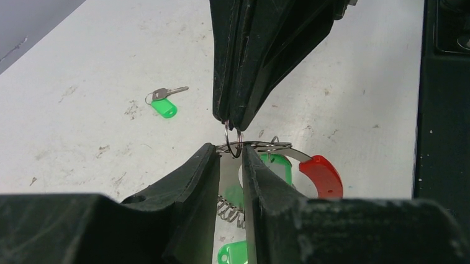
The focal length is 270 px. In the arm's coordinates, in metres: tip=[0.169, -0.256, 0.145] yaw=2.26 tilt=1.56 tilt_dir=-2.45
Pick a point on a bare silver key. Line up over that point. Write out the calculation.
Bare silver key: at (161, 93)
Spot straight below the gripper: (260, 224)
Gap right in the picture ≈ -0.136 m
Gap up in the picture ≈ 0.190 m
Picture right, in the arm's axes = (cos(yaw), sin(yaw)) = (cos(2.26), sin(2.26)) = (-0.636, 0.772)
Picture up, in the arm's axes = (-sin(yaw), cos(yaw)) = (-0.772, -0.636)
Move = gap right · picture right + gap up · picture up = -0.136 · (-0.636, 0.772) + 0.190 · (-0.772, -0.636) = (-0.060, -0.226) m
Goal = tip + move = (0.169, -0.256) + (-0.060, -0.226) = (0.109, -0.482) m
Length of the move = √((-0.060)² + (-0.226)²) = 0.234 m
Lined up before moving (within 0.02 m)? 0.234 ≥ 0.02, so no
